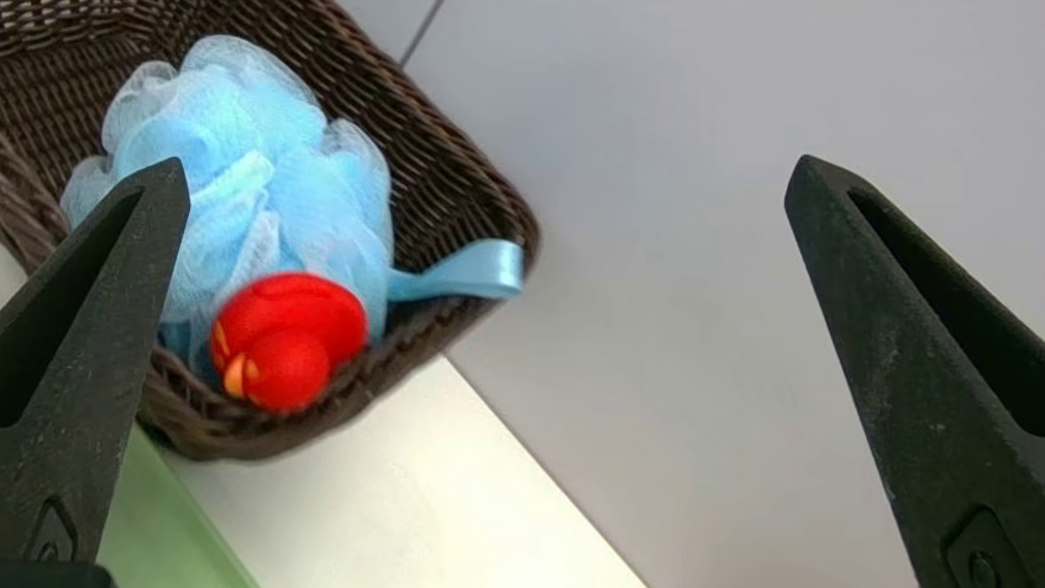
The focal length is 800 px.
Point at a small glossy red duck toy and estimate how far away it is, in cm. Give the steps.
Location: (278, 344)
Endpoints: (229, 395), (336, 284)
Size in pixels = √((336 − 229)² + (395 − 284)²) = 154 px
Real size ≈ 4.9 cm
Distance from the camera = focal length × real size / size in pixels = 800 × 4.9 / 154 = 25.5 cm
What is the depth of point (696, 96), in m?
0.31
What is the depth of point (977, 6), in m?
0.24
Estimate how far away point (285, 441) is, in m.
0.25
